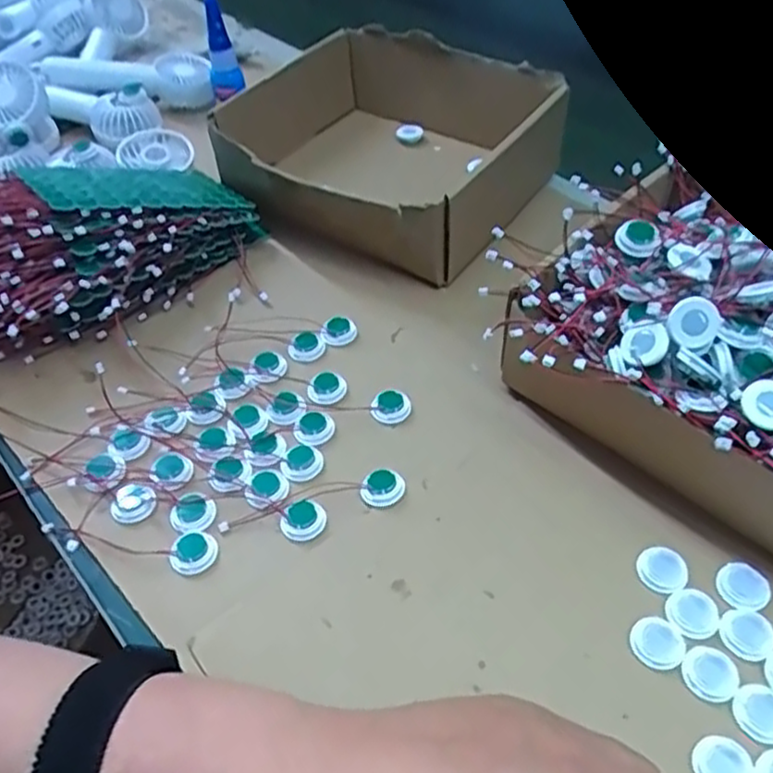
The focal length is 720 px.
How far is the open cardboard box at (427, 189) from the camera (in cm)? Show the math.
Endpoints: (262, 79), (534, 197)
Physical size: about 22.4 cm
Size in the image = sqrt((534 - 262)^2 + (197 - 79)^2) = 296 px
Distance = focal length * physical size / size in the image = 720 * 22.4 / 296 = 54.5 cm
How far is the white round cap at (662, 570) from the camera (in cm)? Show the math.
Endpoints: (636, 570), (688, 570)
Physical size: about 2.5 cm
Size in the image = 688 - 636 = 52 px
Distance = focal length * physical size / size in the image = 720 * 2.5 / 52 = 34.6 cm
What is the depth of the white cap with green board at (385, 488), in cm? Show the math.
Endpoints: (359, 489), (406, 489)
Physical size: about 2.4 cm
Size in the image = 406 - 359 = 47 px
Distance = focal length * physical size / size in the image = 720 * 2.4 / 47 = 36.8 cm
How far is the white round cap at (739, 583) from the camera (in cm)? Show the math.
Endpoints: (715, 586), (770, 586)
Physical size: about 2.5 cm
Size in the image = 770 - 715 = 55 px
Distance = focal length * physical size / size in the image = 720 * 2.5 / 55 = 32.7 cm
